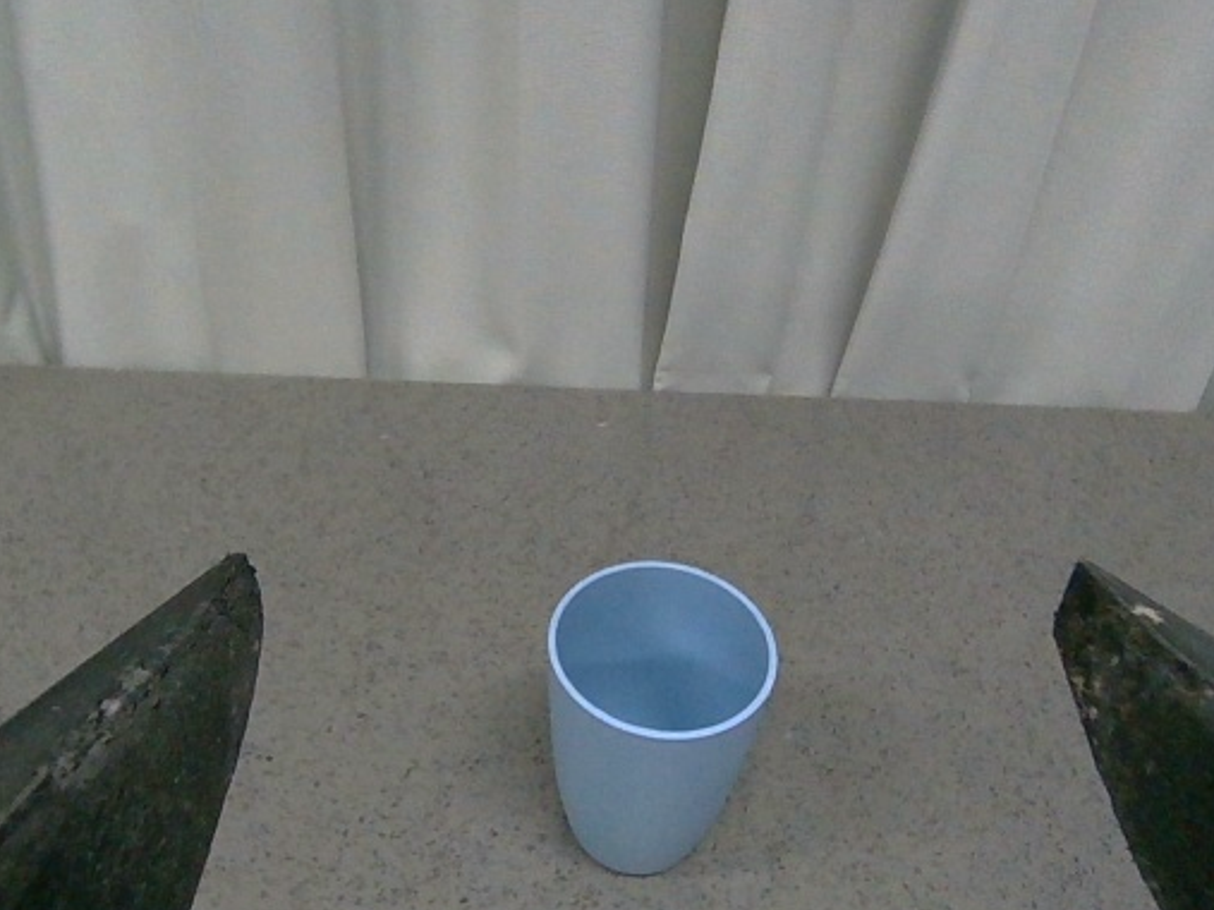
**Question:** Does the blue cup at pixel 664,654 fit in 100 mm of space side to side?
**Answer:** yes

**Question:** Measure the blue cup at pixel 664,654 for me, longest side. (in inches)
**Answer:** 4.5 in

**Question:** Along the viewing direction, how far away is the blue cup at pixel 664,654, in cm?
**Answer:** 37.9 cm

